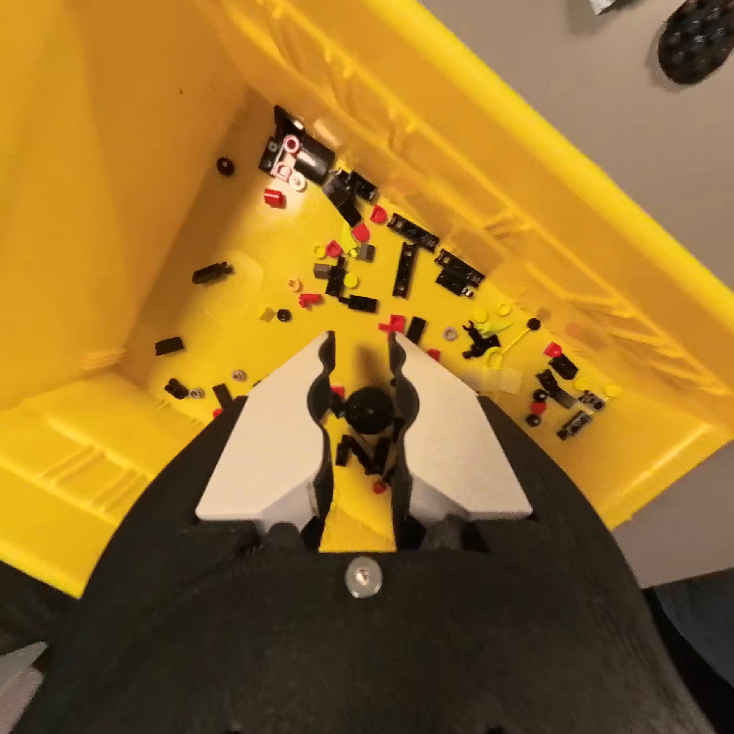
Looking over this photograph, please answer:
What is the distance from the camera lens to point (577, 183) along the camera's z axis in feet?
0.23

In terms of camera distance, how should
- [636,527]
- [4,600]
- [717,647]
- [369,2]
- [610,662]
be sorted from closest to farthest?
[610,662], [369,2], [636,527], [717,647], [4,600]

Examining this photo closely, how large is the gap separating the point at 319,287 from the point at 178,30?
0.353 ft

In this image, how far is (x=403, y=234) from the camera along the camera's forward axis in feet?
0.54

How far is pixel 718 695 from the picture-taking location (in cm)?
33.4

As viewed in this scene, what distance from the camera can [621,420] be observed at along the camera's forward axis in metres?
0.17

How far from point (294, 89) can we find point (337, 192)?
0.04 meters

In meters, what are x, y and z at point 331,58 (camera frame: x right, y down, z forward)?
(-0.010, -0.088, 0.088)

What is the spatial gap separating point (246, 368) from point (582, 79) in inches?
9.05

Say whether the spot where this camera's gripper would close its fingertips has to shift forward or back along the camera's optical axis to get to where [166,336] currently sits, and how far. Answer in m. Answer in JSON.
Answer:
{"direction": "forward", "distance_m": 0.039}

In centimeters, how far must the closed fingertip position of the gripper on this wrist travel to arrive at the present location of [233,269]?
9.0

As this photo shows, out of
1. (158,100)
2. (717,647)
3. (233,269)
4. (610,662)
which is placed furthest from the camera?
(717,647)

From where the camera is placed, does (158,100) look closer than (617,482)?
Yes

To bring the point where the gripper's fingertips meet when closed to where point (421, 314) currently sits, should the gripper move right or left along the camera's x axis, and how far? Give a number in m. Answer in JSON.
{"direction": "right", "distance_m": 0.032}

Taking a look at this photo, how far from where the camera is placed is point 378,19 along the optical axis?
0.221 ft

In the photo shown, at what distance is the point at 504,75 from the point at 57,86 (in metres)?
0.18

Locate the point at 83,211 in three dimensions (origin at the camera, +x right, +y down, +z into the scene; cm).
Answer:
(-11.3, -6.2, 12.2)

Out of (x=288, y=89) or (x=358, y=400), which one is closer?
(x=288, y=89)

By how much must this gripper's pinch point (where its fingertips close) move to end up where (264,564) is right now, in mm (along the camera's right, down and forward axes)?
(-17, 48, -101)

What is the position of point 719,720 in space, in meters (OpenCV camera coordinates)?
(0.371, 0.372, 0.324)

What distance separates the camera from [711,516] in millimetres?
213

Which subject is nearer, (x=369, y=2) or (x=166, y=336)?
(x=369, y=2)

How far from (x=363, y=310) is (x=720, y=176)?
0.19 meters

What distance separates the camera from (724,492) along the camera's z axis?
0.21 m

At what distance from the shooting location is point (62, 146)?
0.10 meters

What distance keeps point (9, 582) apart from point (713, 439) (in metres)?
2.22

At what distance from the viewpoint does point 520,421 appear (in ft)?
0.64
